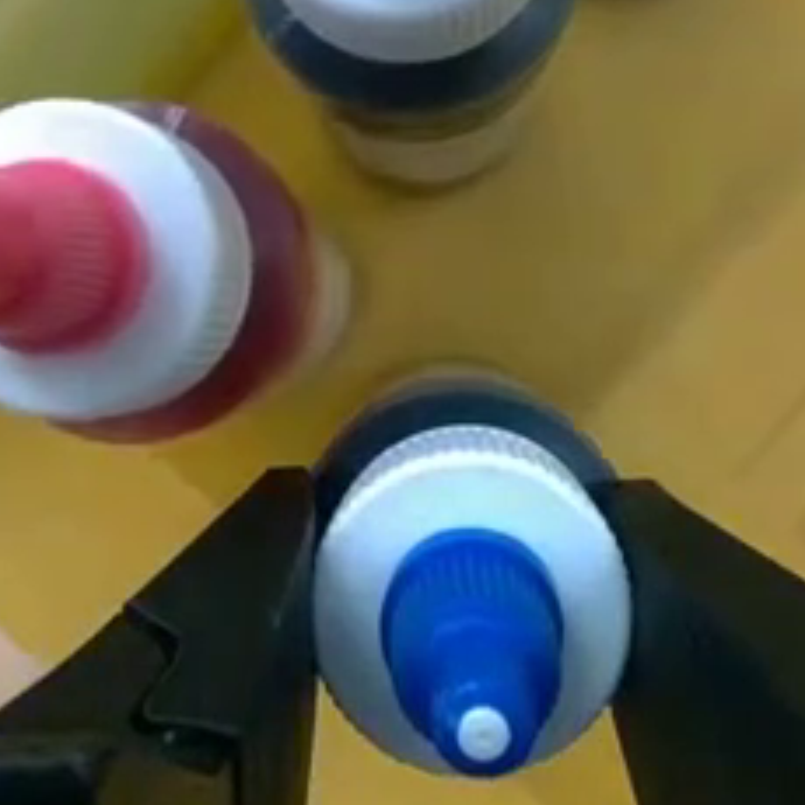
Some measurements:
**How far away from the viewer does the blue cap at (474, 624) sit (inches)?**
3.1 in

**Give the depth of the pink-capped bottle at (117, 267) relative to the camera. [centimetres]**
8.6 cm

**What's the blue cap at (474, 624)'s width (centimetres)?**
1.2 cm

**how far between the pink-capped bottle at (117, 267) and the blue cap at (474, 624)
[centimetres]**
3.8 cm

